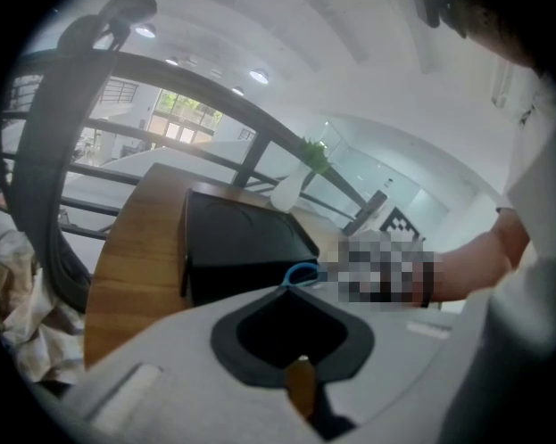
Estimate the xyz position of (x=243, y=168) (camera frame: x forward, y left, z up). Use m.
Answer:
(0.545, 0.150, 0.232)

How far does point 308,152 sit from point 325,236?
1.285 feet

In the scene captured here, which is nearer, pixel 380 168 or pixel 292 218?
pixel 292 218

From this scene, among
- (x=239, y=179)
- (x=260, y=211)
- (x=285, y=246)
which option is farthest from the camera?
(x=239, y=179)

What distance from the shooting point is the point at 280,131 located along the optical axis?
48.3cm

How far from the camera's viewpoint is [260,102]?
4832 millimetres

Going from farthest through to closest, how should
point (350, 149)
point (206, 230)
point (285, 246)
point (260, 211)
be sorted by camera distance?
point (350, 149) → point (260, 211) → point (285, 246) → point (206, 230)

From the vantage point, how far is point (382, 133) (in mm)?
2781

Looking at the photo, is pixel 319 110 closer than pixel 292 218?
No

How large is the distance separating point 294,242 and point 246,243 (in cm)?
11.9

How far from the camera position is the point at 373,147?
10.111 ft

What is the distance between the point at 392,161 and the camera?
2.731 m

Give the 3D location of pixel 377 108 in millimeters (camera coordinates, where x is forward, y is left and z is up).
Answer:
(1451, -1593, 1848)

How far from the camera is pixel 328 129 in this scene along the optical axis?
3.280m

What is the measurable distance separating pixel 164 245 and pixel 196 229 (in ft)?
0.279

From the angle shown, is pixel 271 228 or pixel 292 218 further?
pixel 292 218

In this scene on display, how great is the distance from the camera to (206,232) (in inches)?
6.48

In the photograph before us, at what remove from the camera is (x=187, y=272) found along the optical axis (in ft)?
0.404

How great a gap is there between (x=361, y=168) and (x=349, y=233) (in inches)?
116.99

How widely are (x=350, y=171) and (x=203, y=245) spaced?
178.90 inches

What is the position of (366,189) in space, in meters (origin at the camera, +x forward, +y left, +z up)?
(3.303, -2.476, 0.913)

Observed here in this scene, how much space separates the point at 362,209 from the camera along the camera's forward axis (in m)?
1.415

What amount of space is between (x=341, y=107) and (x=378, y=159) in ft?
6.385
